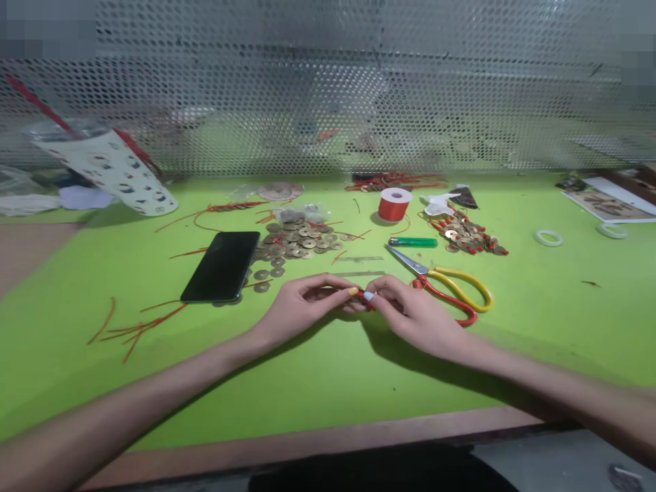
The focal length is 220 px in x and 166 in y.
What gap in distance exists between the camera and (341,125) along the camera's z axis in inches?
26.76

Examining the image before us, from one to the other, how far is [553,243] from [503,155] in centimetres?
45.2

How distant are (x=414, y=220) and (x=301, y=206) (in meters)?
0.241

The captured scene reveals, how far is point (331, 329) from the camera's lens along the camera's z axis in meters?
0.284

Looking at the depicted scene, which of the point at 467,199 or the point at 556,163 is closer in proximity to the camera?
the point at 467,199

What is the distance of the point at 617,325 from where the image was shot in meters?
0.249

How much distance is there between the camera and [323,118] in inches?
26.27

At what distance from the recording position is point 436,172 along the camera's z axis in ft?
1.879

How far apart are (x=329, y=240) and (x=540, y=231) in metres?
0.422

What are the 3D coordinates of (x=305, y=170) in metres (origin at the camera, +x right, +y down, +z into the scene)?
(-0.080, -0.379, 0.831)

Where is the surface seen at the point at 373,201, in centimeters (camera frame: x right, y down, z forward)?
(10.5, -13.5, 47.7)

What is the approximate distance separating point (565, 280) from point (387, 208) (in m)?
0.341

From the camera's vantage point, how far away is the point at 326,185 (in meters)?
0.526

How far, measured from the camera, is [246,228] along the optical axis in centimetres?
42.7

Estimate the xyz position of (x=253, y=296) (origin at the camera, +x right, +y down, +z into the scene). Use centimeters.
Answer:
(-10.2, 9.4, 32.5)

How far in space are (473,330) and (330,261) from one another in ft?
0.791

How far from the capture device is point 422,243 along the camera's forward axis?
371mm

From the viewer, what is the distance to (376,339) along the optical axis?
0.861ft

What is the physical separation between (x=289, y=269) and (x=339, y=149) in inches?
24.94
